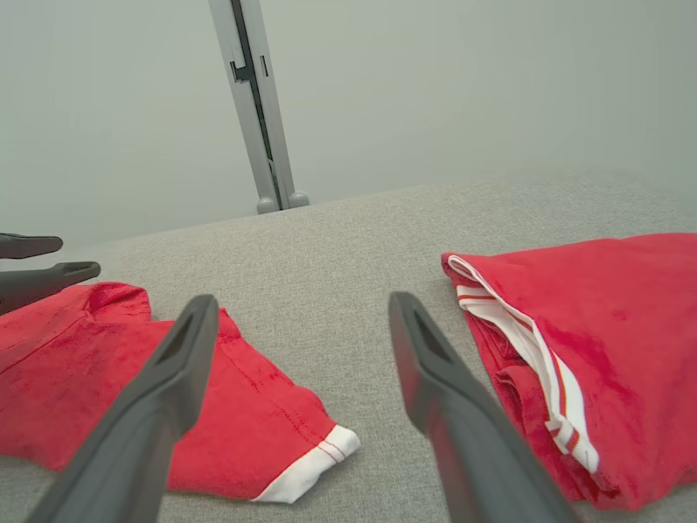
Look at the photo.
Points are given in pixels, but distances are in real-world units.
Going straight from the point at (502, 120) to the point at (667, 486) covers 77.1 cm.
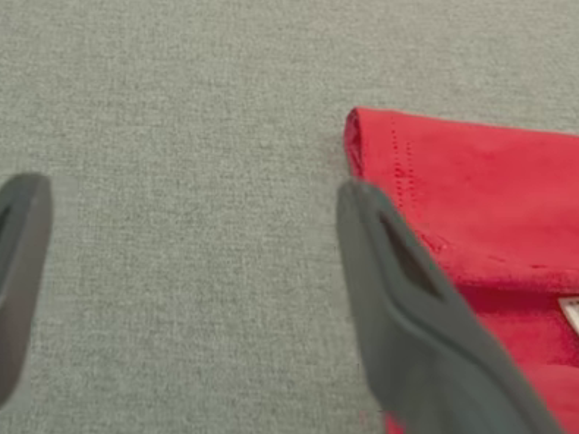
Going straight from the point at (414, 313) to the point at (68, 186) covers 18.1 cm.
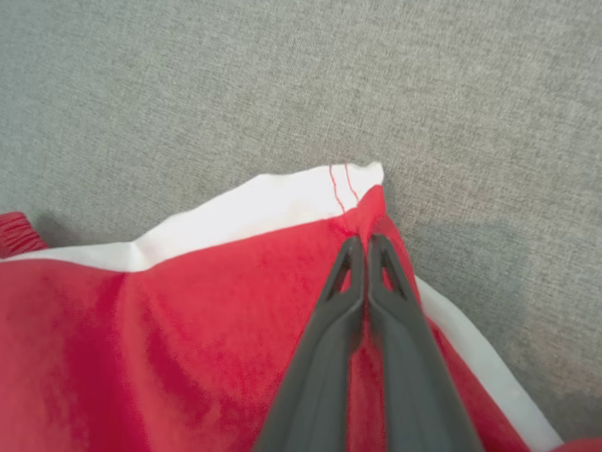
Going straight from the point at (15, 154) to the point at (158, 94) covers 10.4 cm.
